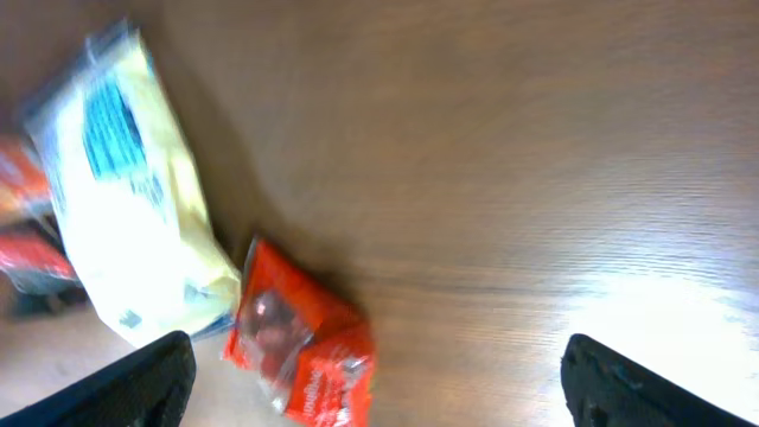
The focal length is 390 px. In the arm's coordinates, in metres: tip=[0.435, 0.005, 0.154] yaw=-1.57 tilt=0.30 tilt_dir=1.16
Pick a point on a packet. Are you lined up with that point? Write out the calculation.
Packet: pixel (159, 276)
Spot straight below the gripper: (448, 192)
Gap right in the picture: about -0.200 m
Gap up in the picture: about -0.070 m
Picture right, in the arm's axes = (cos(yaw), sin(yaw)) = (cos(-1.57), sin(-1.57)) = (0.001, -1.000)
Picture up, in the arm's axes = (-sin(yaw), cos(yaw)) = (1.000, 0.001)
Move = gap right * picture right + gap up * picture up = -0.200 * (0.001, -1.000) + (-0.070) * (1.000, 0.001) = (-0.070, 0.200) m
Target = tip + move = (0.435, 0.005) + (-0.070, 0.200) = (0.365, 0.205) m
Length of the move = sqrt((-0.070)^2 + 0.200^2) = 0.212 m
Lined up (within 0.02 m)? 0.212 >= 0.02, so no
